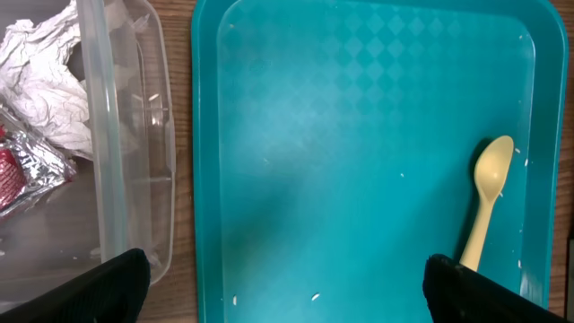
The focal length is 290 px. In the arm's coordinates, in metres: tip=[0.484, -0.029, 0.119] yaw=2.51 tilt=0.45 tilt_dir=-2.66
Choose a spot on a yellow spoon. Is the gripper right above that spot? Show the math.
Yellow spoon: at (493, 164)
Going straight down, the gripper lands at: (251, 198)
Gap right in the image ≈ 0.198 m
Gap up in the image ≈ 0.026 m
Image right, in the arm's axes = (cos(yaw), sin(yaw)) = (cos(2.51), sin(2.51)) = (-0.807, 0.590)
Image up, in the arm's axes = (-sin(yaw), cos(yaw)) = (-0.590, -0.807)
Move = gap right × image right + gap up × image up = 0.198 × (-0.807, 0.590) + 0.026 × (-0.590, -0.807) = (-0.175, 0.096) m
Target = tip + move = (0.484, -0.029) + (-0.175, 0.096) = (0.309, 0.067) m
Length of the move = √((-0.175)² + 0.096²) = 0.200 m
Lined up (within 0.02 m)? 0.200 ≥ 0.02, so no
